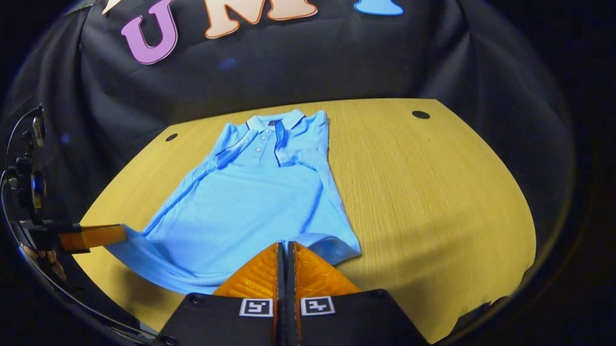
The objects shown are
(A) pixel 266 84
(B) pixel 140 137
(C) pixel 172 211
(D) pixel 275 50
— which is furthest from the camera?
(B) pixel 140 137

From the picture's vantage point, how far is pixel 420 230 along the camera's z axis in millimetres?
228

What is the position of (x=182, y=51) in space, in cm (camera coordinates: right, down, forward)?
(-39.0, -44.4, 40.2)

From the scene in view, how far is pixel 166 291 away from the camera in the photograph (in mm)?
167

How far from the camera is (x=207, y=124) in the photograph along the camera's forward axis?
0.59 meters

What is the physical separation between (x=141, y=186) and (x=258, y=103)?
1.578ft

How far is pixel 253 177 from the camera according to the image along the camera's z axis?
0.35 meters

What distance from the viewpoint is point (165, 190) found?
351 mm

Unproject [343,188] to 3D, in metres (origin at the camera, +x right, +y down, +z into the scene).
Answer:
(0.059, 0.030, 0.309)

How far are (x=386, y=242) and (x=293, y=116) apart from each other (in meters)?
0.43

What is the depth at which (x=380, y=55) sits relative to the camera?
472 mm

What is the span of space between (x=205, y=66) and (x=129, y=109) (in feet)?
1.37

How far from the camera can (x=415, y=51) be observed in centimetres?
44.6

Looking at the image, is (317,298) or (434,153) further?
(434,153)

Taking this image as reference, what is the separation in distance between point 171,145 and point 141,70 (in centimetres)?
37.5

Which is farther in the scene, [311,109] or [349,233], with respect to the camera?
[311,109]

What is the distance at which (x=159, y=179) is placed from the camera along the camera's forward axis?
1.263 ft

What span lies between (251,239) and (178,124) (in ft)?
2.27

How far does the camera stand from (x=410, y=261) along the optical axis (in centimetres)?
19.7

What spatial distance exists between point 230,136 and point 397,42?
0.62 meters

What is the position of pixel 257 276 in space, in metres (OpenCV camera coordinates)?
(-0.027, 0.070, 0.096)

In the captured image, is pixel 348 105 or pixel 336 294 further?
pixel 348 105

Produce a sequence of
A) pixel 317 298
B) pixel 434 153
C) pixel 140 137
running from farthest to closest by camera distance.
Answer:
pixel 140 137
pixel 434 153
pixel 317 298
